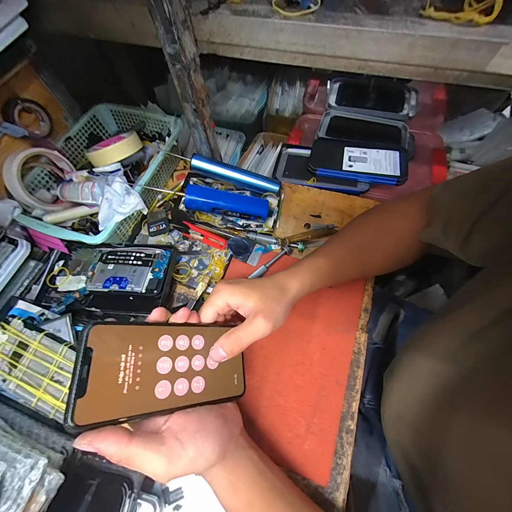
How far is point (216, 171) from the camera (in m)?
0.40
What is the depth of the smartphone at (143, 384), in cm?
22.5
